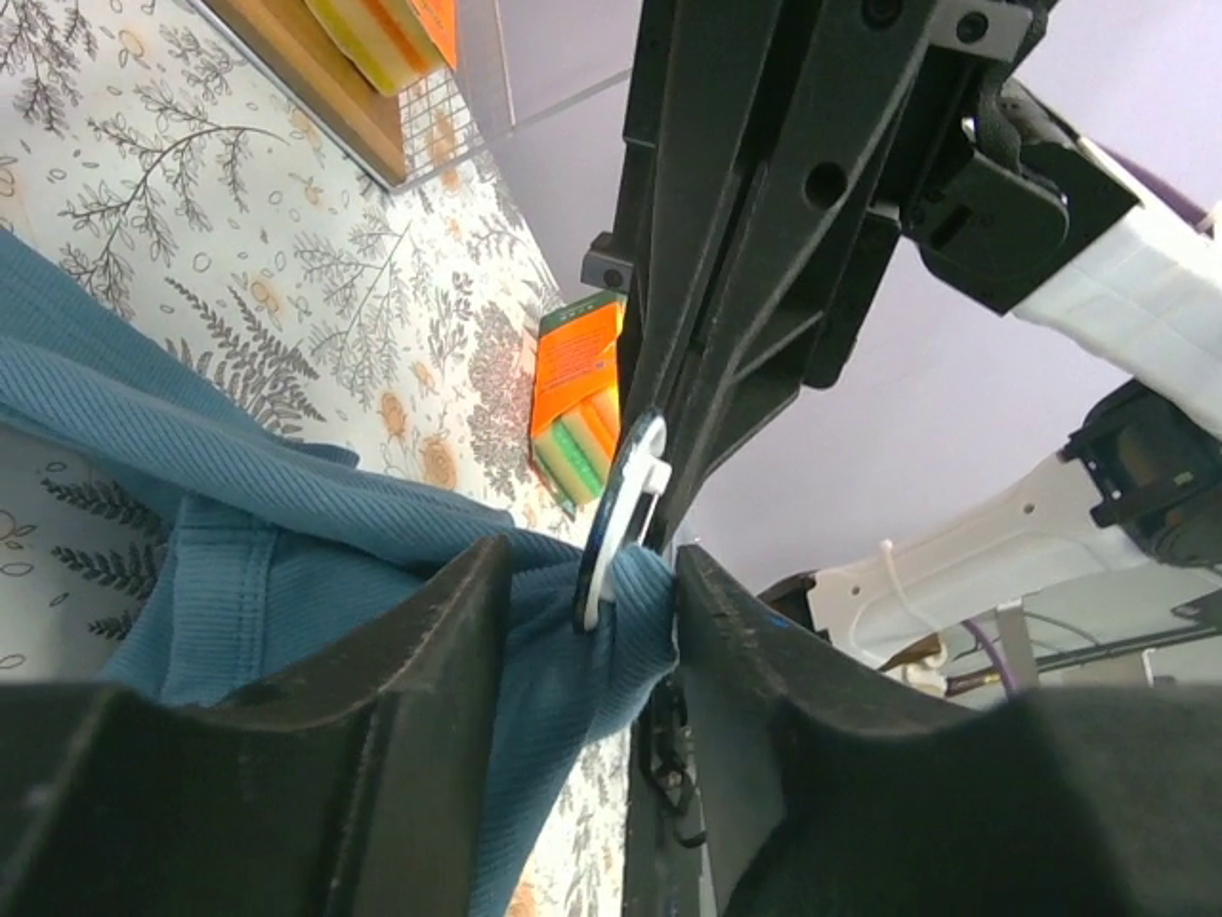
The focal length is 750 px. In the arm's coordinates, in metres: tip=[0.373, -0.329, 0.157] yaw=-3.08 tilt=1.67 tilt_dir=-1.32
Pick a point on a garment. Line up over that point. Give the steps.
Garment: at (294, 545)
Spot straight below the gripper: (589, 556)
Error right in the image ≈ -0.017 m
Error up in the image ≈ 0.019 m
Image right, in the arm's axes = (cos(yaw), sin(yaw)) = (cos(-3.08), sin(-3.08)) = (-0.998, -0.062)
Image up, in the arm's axes = (-sin(yaw), cos(yaw)) = (0.062, -0.998)
Move = error right * image right + error up * image up = -0.017 * (-0.998, -0.062) + 0.019 * (0.062, -0.998) = (0.018, -0.018) m
New position = tip + move = (0.373, -0.329) + (0.018, -0.018) = (0.391, -0.347) m
Length of the move = sqrt(0.018^2 + (-0.018)^2) = 0.025 m
Lined up before the move (within 0.02 m)? 0.025 >= 0.02, so no
